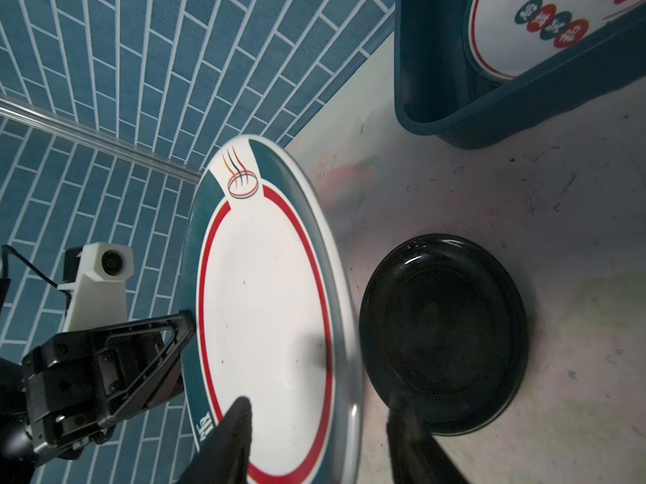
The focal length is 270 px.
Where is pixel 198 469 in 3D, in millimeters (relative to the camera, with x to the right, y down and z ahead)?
(-29, 50, 61)

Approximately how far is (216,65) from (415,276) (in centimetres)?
49.5

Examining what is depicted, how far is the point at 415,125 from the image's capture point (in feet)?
0.72

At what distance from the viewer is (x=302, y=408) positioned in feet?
0.35

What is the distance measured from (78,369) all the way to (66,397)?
0.02 m

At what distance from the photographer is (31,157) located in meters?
0.61

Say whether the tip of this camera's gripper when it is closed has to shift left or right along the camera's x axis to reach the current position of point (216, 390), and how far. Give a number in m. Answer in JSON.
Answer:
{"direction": "left", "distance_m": 0.064}

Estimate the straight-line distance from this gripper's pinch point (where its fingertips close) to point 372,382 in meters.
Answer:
0.19

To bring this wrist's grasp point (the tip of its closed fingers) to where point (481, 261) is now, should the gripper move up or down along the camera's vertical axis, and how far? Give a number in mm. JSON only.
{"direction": "up", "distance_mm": 39}

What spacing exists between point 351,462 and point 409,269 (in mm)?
205

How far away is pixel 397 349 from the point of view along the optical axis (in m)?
0.26

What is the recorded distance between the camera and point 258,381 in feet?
0.46

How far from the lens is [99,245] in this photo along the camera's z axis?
215 mm

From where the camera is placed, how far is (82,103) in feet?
1.96

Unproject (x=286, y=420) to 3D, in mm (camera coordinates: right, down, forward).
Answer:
(-16, 73, 116)

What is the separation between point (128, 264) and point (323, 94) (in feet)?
1.51

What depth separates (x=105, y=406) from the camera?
0.560ft

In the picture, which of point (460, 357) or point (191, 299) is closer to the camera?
point (191, 299)

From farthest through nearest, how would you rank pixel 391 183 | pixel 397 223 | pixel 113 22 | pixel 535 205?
pixel 113 22
pixel 391 183
pixel 397 223
pixel 535 205

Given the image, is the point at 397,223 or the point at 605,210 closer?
the point at 605,210

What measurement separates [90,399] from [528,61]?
39.7 cm

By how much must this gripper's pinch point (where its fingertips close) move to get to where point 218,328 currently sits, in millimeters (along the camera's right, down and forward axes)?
(-65, 0, 83)

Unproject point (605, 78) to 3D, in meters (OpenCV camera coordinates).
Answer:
(0.167, -0.091, 0.171)

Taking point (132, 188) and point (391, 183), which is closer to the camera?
point (391, 183)

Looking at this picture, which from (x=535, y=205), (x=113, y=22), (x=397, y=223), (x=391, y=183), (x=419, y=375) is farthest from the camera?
(x=113, y=22)

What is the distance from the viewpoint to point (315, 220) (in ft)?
0.31

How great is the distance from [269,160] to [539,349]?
0.667 feet
